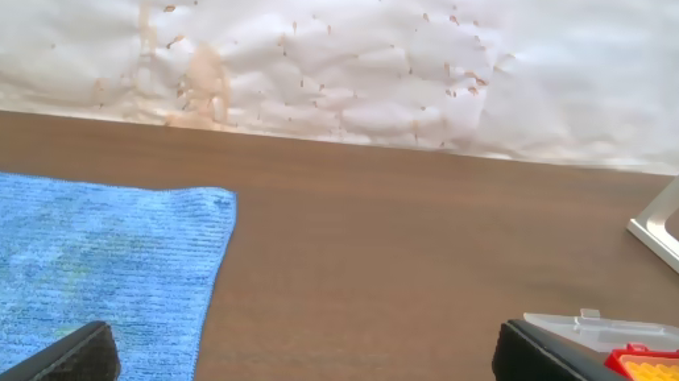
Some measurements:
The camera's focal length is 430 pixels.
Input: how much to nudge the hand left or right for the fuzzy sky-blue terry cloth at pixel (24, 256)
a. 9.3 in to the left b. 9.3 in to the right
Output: a
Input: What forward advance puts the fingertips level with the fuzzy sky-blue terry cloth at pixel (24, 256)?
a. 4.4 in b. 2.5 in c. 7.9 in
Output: c
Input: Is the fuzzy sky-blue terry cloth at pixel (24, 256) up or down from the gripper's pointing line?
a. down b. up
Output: a
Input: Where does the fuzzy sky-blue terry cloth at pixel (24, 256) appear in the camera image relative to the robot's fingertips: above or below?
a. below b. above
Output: b
